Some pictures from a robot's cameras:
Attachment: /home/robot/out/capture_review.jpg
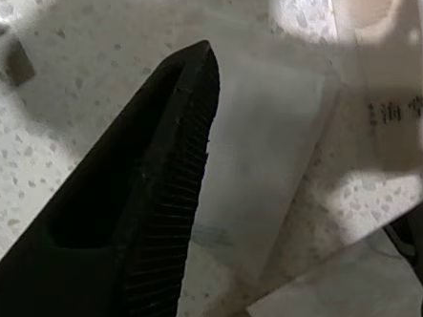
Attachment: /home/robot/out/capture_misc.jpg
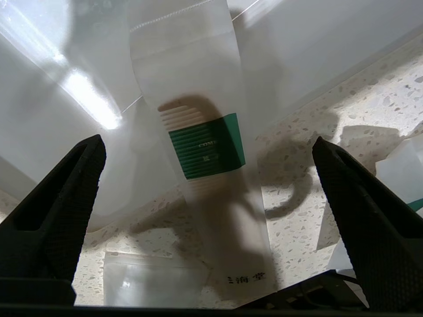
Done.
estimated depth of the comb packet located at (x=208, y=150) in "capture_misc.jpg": 12.6 cm
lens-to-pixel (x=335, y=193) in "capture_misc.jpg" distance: 11.3 cm
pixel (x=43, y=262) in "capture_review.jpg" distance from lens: 8.2 cm
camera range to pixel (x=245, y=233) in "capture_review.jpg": 25.9 cm
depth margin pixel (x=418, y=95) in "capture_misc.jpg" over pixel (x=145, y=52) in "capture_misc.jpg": 2.4 cm
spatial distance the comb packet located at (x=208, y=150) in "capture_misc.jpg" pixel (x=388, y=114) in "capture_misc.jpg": 8.2 cm
